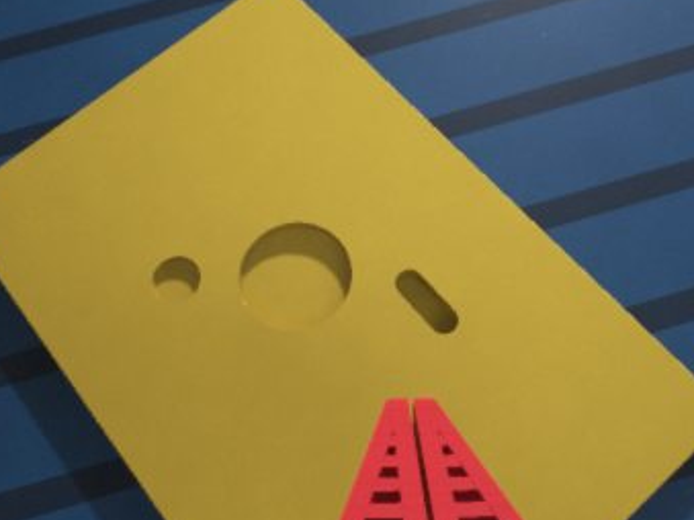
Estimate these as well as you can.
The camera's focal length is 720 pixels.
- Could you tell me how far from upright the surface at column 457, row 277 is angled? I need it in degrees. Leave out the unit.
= 90
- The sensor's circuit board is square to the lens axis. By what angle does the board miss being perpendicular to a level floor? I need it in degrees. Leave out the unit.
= 70
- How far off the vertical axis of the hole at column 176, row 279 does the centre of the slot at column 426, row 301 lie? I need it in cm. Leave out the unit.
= 8
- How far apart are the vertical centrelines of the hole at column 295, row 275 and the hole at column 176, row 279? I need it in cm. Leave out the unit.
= 4
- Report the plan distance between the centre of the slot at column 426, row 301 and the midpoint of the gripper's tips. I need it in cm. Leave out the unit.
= 4
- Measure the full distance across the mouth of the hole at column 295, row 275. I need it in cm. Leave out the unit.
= 4
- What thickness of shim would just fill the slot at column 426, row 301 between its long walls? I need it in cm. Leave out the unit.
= 1
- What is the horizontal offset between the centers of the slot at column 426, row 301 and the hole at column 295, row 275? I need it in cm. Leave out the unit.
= 4
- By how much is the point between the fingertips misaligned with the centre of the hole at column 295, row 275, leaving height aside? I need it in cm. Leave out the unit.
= 6
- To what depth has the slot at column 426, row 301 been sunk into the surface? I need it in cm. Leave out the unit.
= 1
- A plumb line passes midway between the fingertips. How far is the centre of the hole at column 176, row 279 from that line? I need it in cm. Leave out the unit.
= 9
